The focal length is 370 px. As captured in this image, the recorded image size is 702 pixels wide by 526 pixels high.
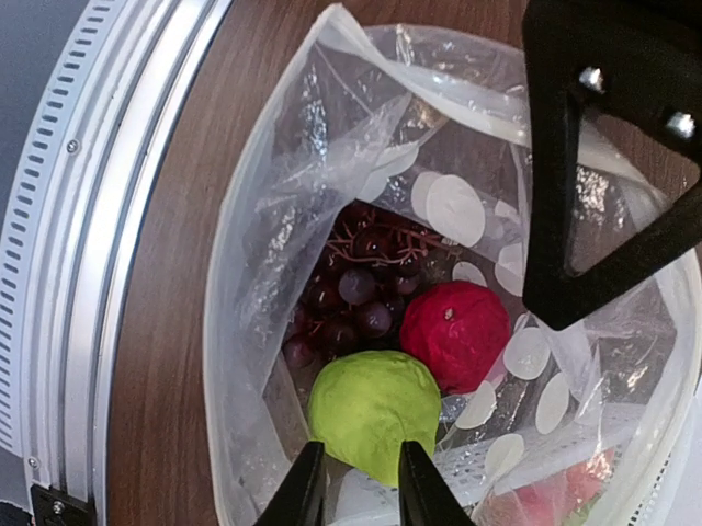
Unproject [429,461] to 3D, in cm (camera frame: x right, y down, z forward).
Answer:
(1.7, 4.7, 7.8)

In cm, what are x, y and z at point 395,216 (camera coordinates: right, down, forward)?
(2.2, -2.5, 21.1)

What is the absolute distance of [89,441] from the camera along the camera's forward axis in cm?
22.4

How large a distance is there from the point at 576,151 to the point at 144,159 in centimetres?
25.6

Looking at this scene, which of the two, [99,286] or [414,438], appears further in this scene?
[99,286]

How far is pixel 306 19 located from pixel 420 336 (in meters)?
0.244

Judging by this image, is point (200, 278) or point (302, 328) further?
point (200, 278)

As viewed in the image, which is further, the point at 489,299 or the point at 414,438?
the point at 489,299

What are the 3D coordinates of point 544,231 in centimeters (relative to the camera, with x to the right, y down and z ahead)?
(4.6, -0.7, 8.3)

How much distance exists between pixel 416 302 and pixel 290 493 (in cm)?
16.6

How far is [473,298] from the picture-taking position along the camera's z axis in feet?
0.671

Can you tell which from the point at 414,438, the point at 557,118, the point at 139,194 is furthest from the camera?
the point at 139,194

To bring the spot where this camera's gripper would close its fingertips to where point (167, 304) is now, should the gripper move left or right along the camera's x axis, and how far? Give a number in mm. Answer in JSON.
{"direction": "left", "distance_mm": 133}

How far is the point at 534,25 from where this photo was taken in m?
0.061

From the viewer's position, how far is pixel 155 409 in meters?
0.236

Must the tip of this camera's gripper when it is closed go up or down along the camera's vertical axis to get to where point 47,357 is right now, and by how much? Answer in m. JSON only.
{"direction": "down", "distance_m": 0.022}

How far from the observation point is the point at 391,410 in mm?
165

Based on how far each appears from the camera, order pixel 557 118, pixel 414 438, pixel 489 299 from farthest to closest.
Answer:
pixel 489 299 > pixel 414 438 > pixel 557 118

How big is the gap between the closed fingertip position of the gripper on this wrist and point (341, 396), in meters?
0.081

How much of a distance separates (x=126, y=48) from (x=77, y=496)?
0.384m

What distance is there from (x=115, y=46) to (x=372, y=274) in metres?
0.262

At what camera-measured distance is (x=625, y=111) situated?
6.0 centimetres

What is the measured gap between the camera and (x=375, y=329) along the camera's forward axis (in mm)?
210

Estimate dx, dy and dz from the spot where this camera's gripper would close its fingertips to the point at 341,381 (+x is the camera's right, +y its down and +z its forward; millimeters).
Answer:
(-9, 5, 83)

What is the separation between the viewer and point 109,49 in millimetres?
212

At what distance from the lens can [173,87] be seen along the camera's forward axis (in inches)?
8.92

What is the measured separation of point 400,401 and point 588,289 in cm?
11.5
